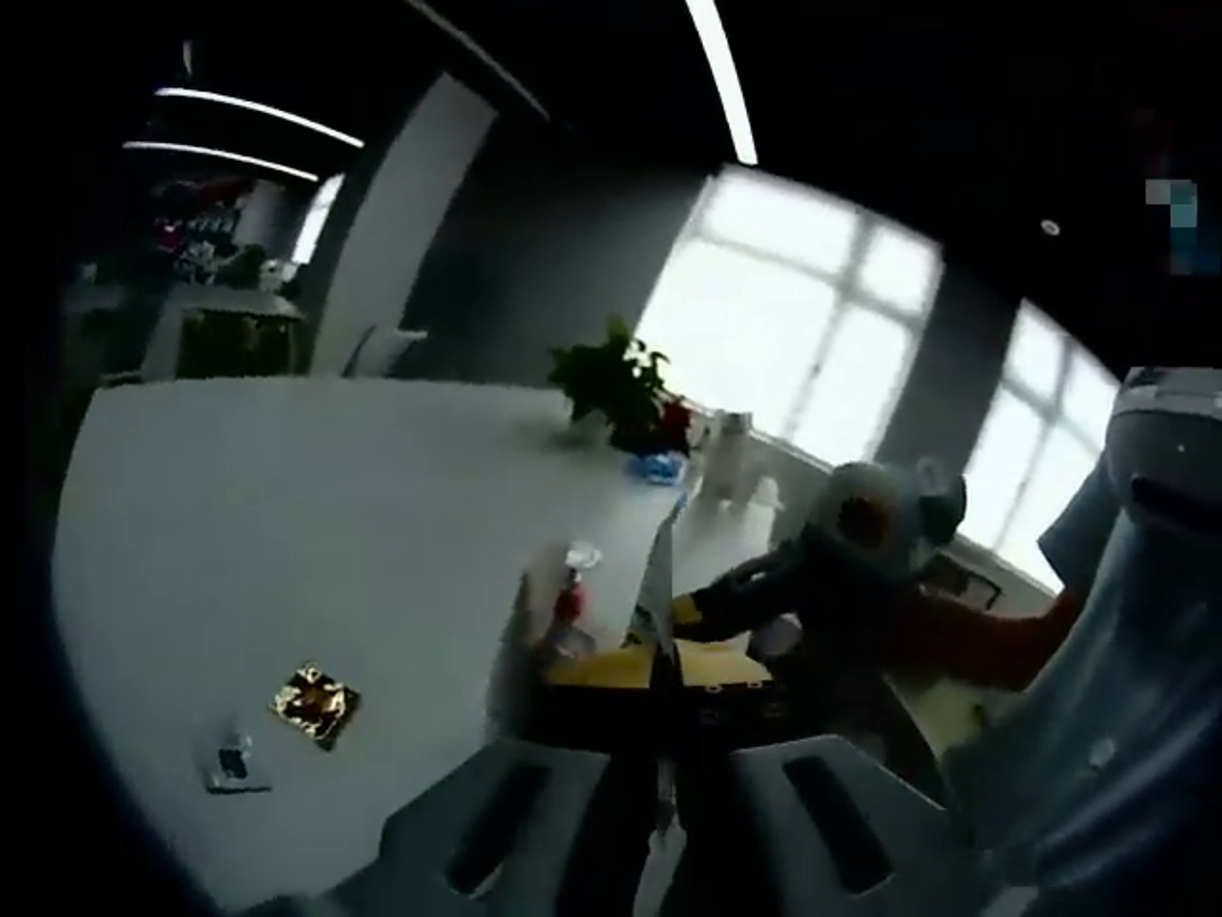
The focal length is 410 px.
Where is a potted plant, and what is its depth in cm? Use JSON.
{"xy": [613, 377], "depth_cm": 113.4}
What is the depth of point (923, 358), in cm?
200.4
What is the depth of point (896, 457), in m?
2.135
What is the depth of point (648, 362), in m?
1.207
